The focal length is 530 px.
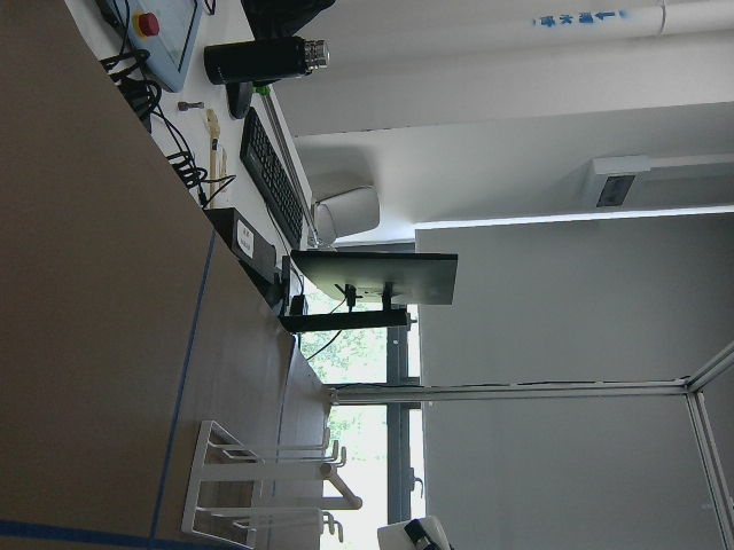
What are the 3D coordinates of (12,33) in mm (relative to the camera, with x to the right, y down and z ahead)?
(-268, -184, 398)

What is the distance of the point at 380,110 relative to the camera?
2.342 meters

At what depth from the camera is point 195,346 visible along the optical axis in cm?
67.7

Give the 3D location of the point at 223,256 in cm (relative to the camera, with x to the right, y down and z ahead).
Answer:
(-21.0, -3.2, 77.6)

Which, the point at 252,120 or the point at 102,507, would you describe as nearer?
the point at 102,507

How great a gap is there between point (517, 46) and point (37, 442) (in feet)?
7.885

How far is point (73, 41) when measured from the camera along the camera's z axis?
18.40 inches

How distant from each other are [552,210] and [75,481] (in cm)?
270.4

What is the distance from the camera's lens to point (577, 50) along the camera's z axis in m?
2.310

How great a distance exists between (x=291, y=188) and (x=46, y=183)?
3.503ft

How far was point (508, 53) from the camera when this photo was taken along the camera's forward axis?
2.357m

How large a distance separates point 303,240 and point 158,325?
104.0 centimetres

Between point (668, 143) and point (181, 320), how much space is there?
2.397m

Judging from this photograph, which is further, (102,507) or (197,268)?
(197,268)

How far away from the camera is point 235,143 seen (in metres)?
1.119

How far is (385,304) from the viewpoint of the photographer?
123.6 centimetres

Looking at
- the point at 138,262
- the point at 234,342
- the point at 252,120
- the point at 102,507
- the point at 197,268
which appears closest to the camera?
the point at 102,507

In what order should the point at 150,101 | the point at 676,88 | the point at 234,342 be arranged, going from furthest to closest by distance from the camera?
1. the point at 676,88
2. the point at 234,342
3. the point at 150,101

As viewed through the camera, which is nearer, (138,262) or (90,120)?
(90,120)

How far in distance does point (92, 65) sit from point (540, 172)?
2327mm

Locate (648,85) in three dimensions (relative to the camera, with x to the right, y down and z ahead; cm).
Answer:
(116.0, -79.7, 219.6)

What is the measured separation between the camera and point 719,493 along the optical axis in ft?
3.923

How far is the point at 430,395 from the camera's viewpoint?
138.3 centimetres
